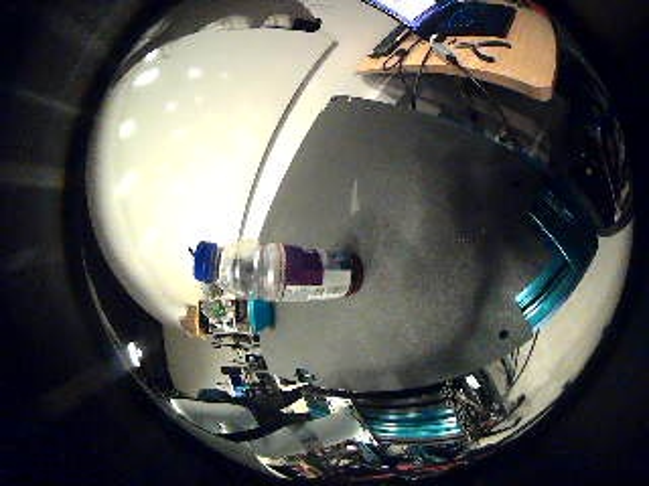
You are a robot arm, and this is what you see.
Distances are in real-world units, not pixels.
(1) Find the distance between pixel (248,160) and pixel (325,63).
Solution: I'd say 24.4 inches.
(2) Of the two, pixel (248,160) and pixel (325,63), which is closest to the camera?
Solution: Pixel (325,63).
(3) How far are pixel (220,258) and pixel (345,211) from each other?
Solution: Estimated: 7.9 inches.
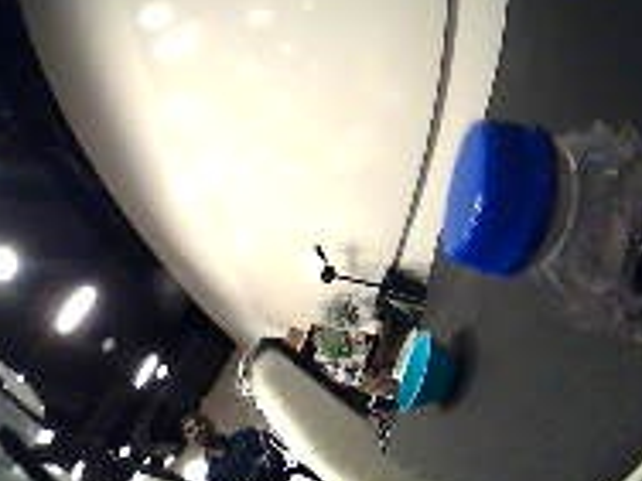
(4) Find the distance between pixel (360,8) and pixel (216,124).
Solution: I'd say 31.3 inches.
(5) Of the two, pixel (343,199) and pixel (213,291), which is closest to the camera?
Solution: Pixel (343,199).
(6) How far are pixel (117,73) and pixel (343,199) from each other?
Solution: Estimated: 56.2 inches.
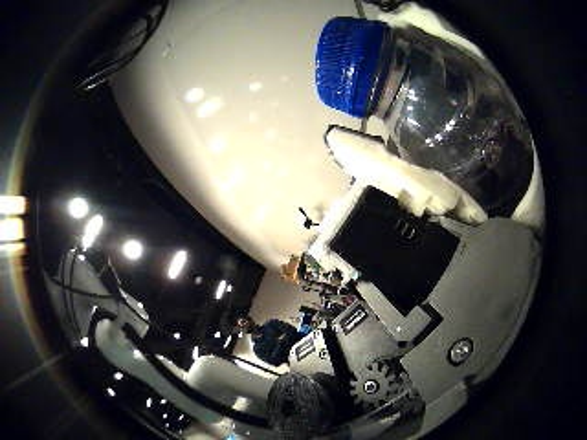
(7) Find the distance between pixel (244,180) and pixel (175,266).
Solution: I'd say 91.8 inches.
(8) Of the two, pixel (257,165) and pixel (270,312), which is closest to the camera?
Solution: Pixel (257,165).
(9) How far are pixel (279,173) and pixel (270,312) from each other?
Solution: Estimated: 216.8 inches.
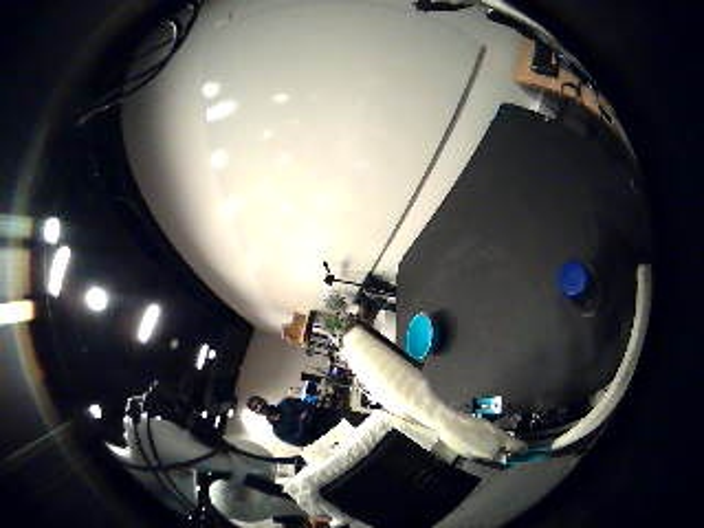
(10) Find the distance between pixel (386,236) and pixel (366,148).
Solution: I'd say 22.2 inches.
(11) Of the two, pixel (458,328) and pixel (276,311), which is closest to the camera?
Solution: Pixel (458,328).
(12) How far are pixel (232,223) and pixel (276,311) from each other?
Solution: Estimated: 79.6 inches.
